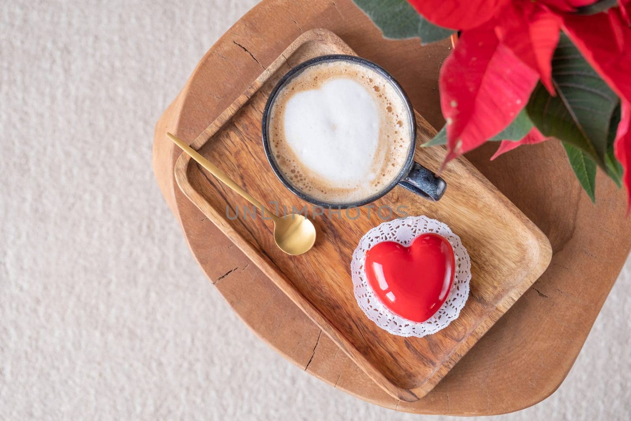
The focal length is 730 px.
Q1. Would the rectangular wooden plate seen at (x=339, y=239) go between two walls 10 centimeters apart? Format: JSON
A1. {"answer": false}

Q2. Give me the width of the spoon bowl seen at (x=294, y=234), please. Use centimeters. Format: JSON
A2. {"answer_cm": 3.0}

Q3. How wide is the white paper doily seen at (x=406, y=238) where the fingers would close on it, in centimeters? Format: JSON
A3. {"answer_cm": 8.0}

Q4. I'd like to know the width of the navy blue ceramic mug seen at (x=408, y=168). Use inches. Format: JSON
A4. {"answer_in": 3.5}

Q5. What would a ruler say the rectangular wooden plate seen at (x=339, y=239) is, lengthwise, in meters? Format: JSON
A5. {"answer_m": 0.235}

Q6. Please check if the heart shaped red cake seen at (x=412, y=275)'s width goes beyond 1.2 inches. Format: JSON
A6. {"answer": true}

